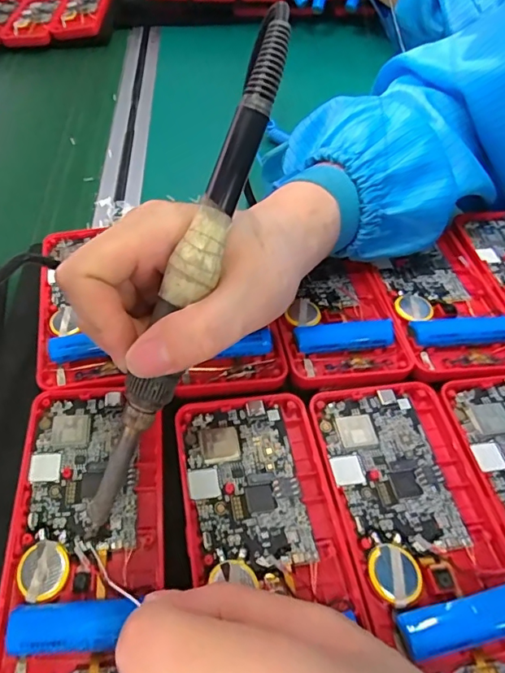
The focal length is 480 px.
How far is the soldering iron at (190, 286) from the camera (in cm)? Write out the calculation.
Edge pixels: (282, 2), (97, 534)
Real span across the line of sight ≈ 21.8 cm
Span in the image = √((282 − 97)² + (534 − 2)²) = 563 px
Distance from the camera = focal length × real span ÷ span in the image = 480 × 21.8 ÷ 563 = 18.6 cm
